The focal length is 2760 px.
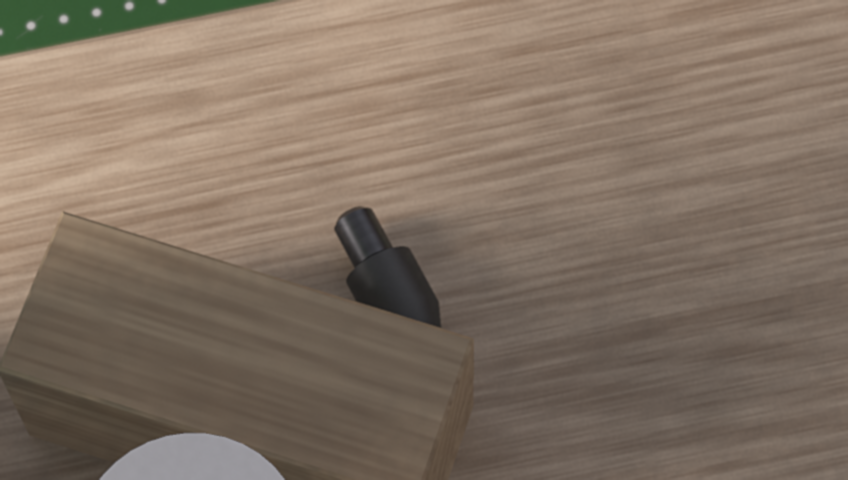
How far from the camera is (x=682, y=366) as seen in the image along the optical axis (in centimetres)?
61.6

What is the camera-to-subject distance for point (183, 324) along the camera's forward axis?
571 mm

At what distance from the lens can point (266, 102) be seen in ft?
2.101

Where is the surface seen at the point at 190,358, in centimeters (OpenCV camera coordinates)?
(-4.8, 2.4, 56.8)

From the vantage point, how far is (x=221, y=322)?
571 mm

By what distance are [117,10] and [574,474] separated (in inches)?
35.48

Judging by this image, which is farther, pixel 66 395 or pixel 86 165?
pixel 86 165

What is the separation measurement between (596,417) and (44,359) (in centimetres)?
12.5

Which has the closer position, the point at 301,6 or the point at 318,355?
the point at 318,355

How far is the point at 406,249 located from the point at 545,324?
0.036 meters

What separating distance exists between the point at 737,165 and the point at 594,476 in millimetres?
82

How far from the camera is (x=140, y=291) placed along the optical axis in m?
0.574

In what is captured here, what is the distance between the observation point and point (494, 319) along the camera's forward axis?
0.620m

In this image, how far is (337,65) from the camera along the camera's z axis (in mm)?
644

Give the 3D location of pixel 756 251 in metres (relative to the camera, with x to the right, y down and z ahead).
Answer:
(0.075, 0.003, 0.625)

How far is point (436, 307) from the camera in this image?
60.9 cm
